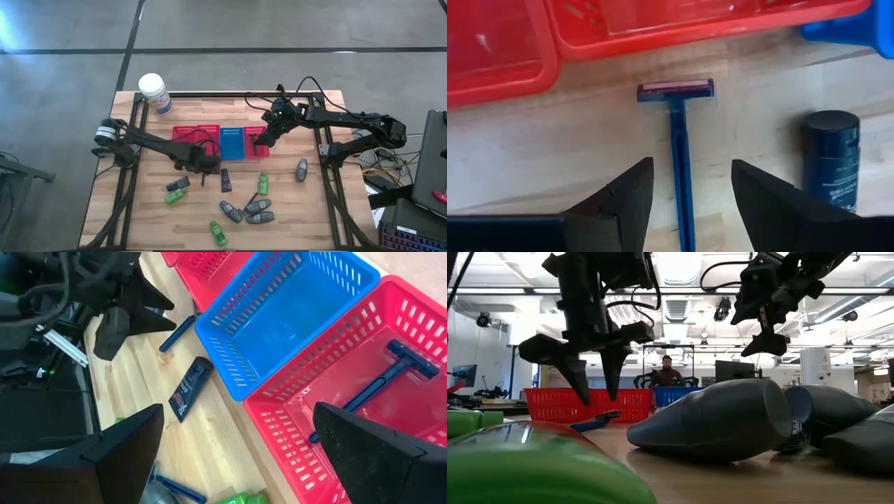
my fingertips and the razor seen at x=387, y=375, less than 10in apart? (yes/no)
=> yes
